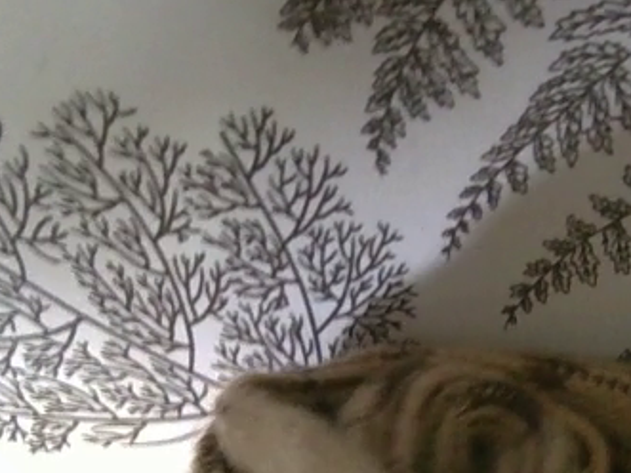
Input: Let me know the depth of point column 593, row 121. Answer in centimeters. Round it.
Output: 7cm
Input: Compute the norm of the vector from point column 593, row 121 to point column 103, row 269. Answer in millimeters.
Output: 55mm
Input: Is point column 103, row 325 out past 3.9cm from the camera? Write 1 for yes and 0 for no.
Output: 1
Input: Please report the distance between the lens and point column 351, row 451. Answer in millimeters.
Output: 78mm
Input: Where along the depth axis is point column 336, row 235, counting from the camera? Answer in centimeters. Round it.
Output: 8cm
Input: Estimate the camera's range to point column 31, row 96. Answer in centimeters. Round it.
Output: 7cm
